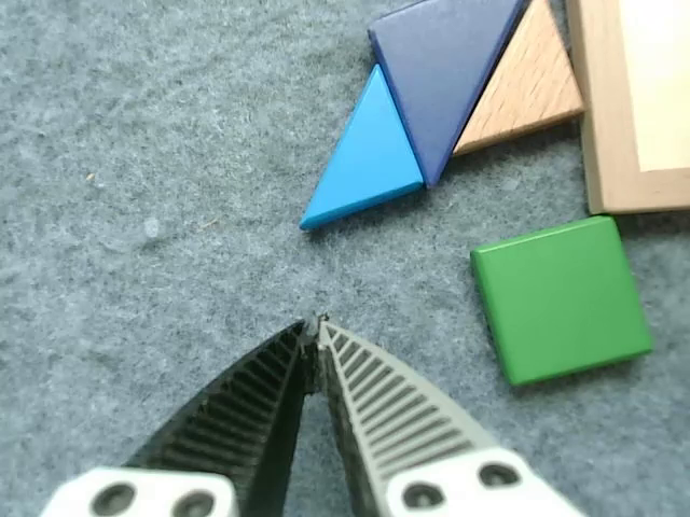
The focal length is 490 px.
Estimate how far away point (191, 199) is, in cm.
13.9
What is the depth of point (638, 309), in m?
0.117
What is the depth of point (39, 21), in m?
0.147
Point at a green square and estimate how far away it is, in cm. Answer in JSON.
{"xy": [561, 296], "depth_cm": 11.8}
